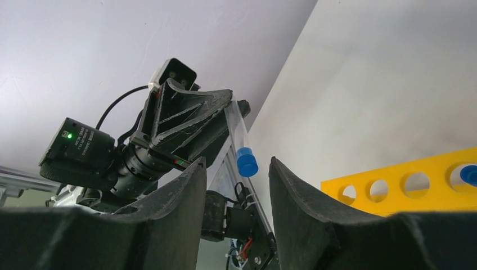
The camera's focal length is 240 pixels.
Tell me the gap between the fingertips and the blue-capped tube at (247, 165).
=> around 6 millimetres
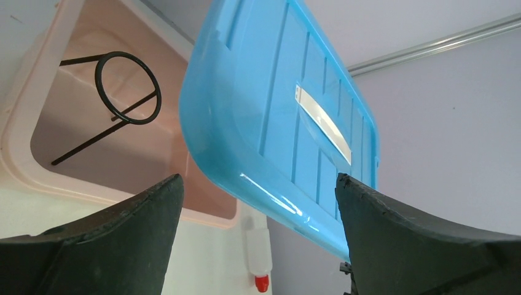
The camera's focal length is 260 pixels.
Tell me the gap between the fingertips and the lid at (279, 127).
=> around 66 millimetres
